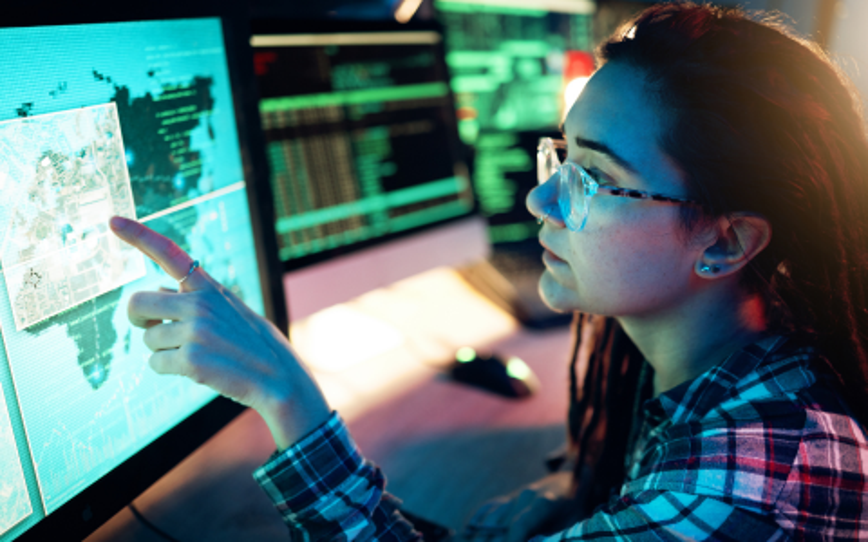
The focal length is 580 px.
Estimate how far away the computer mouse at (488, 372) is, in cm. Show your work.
Edges: (455, 359), (538, 385)
Physical size ≈ 14.2 cm
Size in the image = √((538 − 455)² + (385 − 359)²) = 87 px
Distance = focal length × physical size / size in the image = 580 × 14.2 / 87 = 94.7 cm
